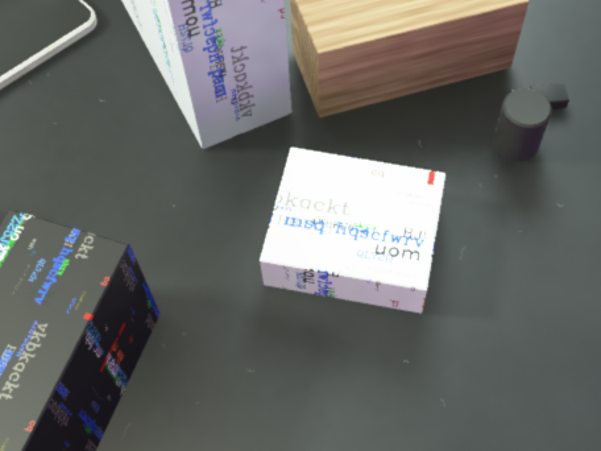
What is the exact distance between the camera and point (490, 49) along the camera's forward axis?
497mm

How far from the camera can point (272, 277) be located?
0.439m

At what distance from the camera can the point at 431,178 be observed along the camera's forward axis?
1.462 feet

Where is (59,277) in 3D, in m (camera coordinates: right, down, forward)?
(-0.103, 0.022, 0.371)

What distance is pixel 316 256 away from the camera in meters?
0.425

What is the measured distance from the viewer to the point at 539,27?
0.536 m

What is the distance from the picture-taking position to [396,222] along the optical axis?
0.433m

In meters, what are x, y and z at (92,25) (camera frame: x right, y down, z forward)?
(-0.130, -0.126, 0.541)

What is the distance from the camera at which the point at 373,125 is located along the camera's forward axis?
500 millimetres

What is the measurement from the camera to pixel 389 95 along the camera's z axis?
1.660 ft

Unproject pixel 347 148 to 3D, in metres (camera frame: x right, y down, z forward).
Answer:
(0.028, -0.045, 0.493)

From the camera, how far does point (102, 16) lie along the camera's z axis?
0.550m
